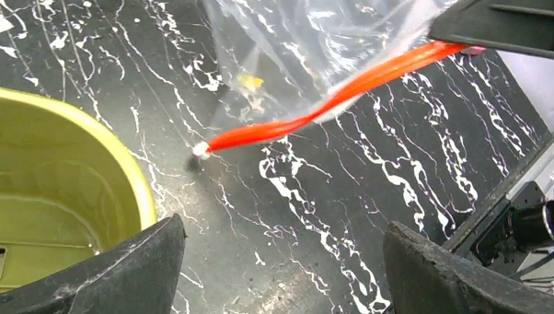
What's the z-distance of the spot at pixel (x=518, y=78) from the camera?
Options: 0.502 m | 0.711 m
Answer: 0.711 m
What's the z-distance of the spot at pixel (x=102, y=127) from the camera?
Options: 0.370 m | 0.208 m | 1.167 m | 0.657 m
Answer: 0.208 m
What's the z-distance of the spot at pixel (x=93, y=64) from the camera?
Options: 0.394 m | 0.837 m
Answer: 0.394 m
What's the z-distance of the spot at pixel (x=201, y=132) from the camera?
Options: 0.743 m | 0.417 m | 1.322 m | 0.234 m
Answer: 0.417 m
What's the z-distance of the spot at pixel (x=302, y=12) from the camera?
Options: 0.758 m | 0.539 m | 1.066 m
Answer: 0.539 m
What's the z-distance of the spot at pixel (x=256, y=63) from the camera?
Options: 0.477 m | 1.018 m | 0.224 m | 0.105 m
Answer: 0.477 m
